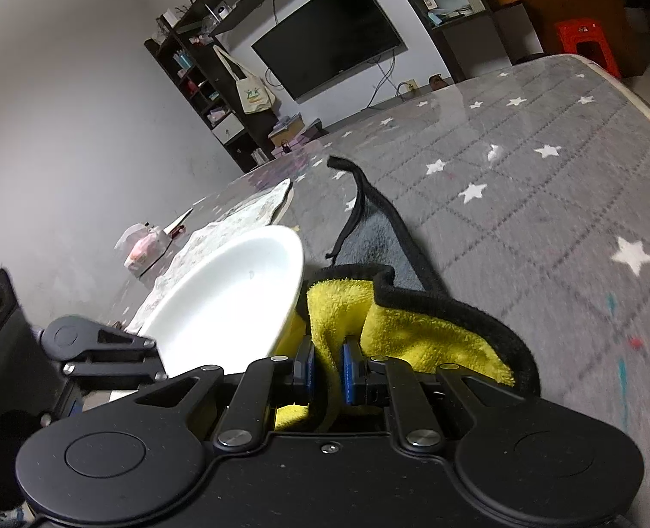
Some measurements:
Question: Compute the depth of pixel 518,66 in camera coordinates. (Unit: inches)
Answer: around 14 inches

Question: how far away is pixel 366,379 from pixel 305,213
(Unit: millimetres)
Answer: around 291 millimetres

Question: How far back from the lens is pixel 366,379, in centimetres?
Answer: around 9 centimetres

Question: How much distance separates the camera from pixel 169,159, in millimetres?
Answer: around 2236 millimetres

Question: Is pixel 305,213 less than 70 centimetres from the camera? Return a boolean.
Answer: true

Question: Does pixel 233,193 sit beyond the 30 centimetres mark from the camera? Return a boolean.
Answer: true

